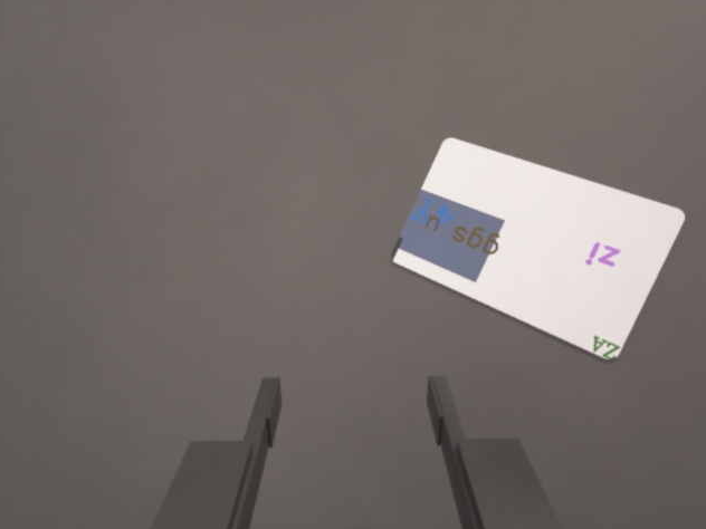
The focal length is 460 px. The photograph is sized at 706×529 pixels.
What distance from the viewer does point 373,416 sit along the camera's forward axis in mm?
179

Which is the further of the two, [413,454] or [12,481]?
[12,481]

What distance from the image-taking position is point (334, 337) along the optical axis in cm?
19.0

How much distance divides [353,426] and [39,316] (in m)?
0.198

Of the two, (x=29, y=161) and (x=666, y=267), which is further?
(x=29, y=161)

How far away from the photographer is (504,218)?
170mm

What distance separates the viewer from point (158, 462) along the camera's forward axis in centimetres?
21.5

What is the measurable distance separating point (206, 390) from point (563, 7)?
0.216 m

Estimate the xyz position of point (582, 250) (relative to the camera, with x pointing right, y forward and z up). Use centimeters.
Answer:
(7.9, 15.8, 0.5)

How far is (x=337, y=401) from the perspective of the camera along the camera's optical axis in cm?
18.6

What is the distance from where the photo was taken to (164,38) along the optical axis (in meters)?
0.253

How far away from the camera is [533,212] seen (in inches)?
6.54

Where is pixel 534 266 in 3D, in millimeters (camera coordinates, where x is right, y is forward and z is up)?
(64, 163, -1)

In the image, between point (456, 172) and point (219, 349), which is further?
point (219, 349)

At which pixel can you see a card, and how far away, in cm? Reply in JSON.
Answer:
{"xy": [538, 243], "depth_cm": 16.4}

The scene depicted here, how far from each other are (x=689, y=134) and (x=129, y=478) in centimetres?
27.1

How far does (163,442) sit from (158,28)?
0.219m

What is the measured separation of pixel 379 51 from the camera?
200 mm
